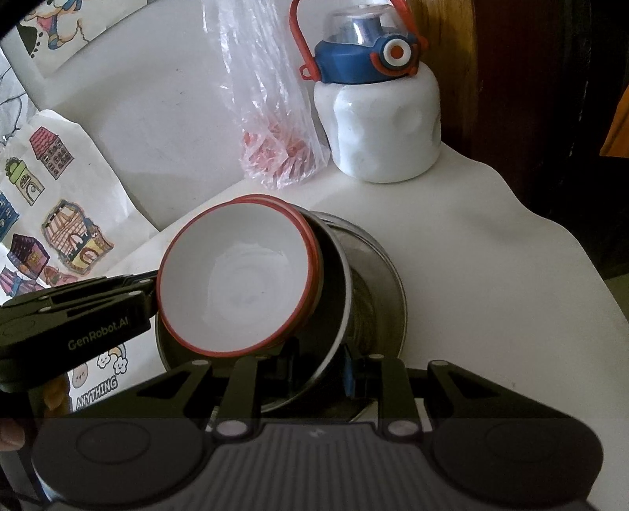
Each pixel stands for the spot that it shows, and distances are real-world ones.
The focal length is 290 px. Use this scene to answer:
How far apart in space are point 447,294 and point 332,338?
0.11 metres

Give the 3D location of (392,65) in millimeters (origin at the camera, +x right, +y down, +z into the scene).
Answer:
(51, -146, 161)

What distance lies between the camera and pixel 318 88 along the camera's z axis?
0.21 metres

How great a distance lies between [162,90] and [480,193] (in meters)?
0.32

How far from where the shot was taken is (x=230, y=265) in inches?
5.79

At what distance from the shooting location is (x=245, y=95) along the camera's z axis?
0.18 meters

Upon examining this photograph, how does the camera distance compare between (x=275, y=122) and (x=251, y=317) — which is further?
(x=275, y=122)

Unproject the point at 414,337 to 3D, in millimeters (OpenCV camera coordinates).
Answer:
(62, 41, 178)

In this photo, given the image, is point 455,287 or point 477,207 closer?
point 455,287

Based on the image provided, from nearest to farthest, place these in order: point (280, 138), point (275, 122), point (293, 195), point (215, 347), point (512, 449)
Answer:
point (512, 449)
point (215, 347)
point (275, 122)
point (280, 138)
point (293, 195)

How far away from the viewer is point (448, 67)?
8.15 inches

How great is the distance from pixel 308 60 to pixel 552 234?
238 mm

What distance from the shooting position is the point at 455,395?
0.07m

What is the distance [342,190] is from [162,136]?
0.20 metres

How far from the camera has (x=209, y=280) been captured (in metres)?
0.15

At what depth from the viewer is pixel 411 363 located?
0.558 ft

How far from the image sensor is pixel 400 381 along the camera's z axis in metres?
0.08

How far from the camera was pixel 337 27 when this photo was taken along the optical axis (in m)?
0.16

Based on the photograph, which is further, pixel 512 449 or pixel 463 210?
pixel 463 210

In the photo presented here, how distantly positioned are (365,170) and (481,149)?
14.9 cm

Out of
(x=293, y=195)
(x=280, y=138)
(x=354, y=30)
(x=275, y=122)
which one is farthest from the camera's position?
(x=293, y=195)

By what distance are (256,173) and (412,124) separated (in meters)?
0.16

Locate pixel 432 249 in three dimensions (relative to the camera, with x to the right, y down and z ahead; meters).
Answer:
(0.086, -0.018, 0.208)
